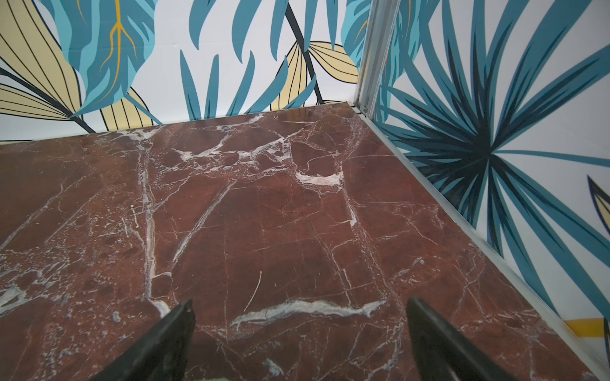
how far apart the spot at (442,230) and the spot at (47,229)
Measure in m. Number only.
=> 0.430
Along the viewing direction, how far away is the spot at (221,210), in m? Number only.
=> 0.251
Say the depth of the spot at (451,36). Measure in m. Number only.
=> 0.282
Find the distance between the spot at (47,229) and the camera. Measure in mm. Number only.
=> 230
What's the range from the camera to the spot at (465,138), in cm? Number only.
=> 28.7
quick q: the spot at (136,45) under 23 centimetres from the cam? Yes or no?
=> No
